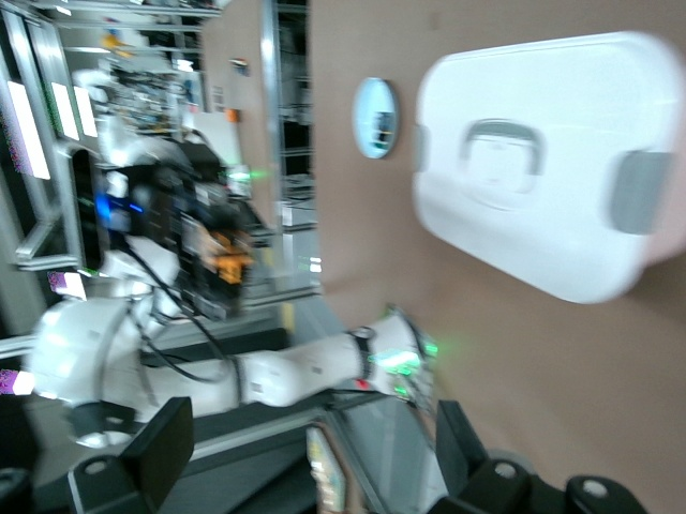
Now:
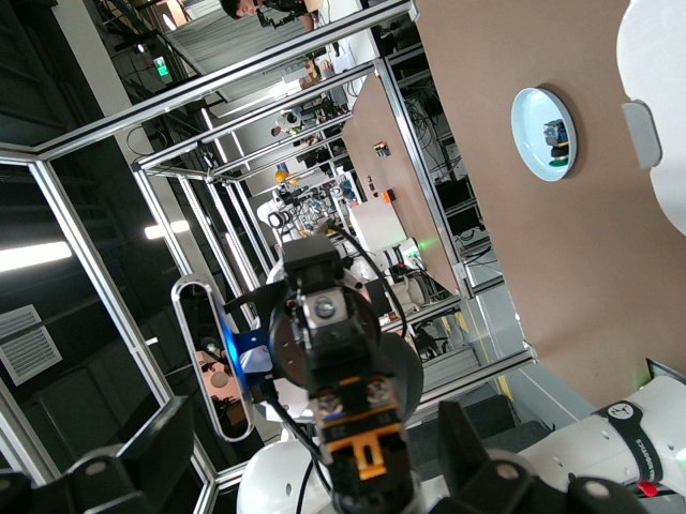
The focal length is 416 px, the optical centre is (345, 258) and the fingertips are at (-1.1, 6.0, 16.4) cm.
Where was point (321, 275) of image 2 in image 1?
[209, 173]
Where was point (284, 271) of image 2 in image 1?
[170, 161]
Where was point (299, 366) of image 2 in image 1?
[167, 230]
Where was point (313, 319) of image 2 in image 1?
[208, 199]
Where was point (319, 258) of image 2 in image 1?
[210, 161]
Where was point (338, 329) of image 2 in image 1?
[224, 208]
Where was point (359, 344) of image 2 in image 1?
[236, 217]
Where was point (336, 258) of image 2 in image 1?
[216, 165]
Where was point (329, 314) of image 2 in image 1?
[218, 199]
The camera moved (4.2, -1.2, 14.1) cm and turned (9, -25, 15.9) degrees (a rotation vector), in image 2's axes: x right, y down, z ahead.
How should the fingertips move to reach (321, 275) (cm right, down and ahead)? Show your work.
In image 1: (209, 173)
Lens distortion: small
Without the rotation = (209, 173) rotated by (-9, 25, -15.9) degrees = (386, 255)
Parallax in x = 386 − 321 = 65 px
Pixels from centre = 386 − 345 = 41 px
Depth = (focal length × move right − pixels from centre × move ahead) / parallax = (416 × 4.2 − 41 × 14.1) / 65 = (1747.2 − 578.1) / 65 = 1169.1 / 65 = 18.0 cm
Right of the camera = (x − centre x) × depth / focal length = (321 − 345) × 18.0 / 416 = -1.0 cm
Down from the camera = (y − centre y) × depth / focal length = (275 − 258) × 18.0 / 416 = 0.7 cm
From the fingertips = (right, down, depth) − fingertips = (-1.0, 0.7, 18.0) − (-1.1, 6.0, 16.4) = (0.1, -5.3, 1.6) cm
Between the fingers? no
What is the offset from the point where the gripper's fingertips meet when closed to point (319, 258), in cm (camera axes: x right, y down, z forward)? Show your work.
In image 1: (210, 161)
Lens distortion: small
Without the rotation = (210, 161) rotated by (-9, 25, -15.9) degrees = (384, 245)
Parallax in x = 384 − 319 = 65 px
Pixels from centre = 384 − 345 = 39 px
Depth = (focal length × move right − pixels from centre × move ahead) / parallax = (416 × 4.2 − 39 × 14.1) / 65 = (1747.2 − 549.9) / 65 = 1197.3 / 65 = 18.4 cm
Right of the camera = (x − centre x) × depth / focal length = (319 − 345) × 18.4 / 416 = -1.1 cm
Down from the camera = (y − centre y) × depth / focal length = (258 − 258) × 18.4 / 416 = 0.0 cm
From the fingertips = (right, down, depth) − fingertips = (-1.1, 0.0, 18.4) − (-1.1, 6.0, 16.4) = (0.0, -6.0, 2.0) cm
Between the fingers? no
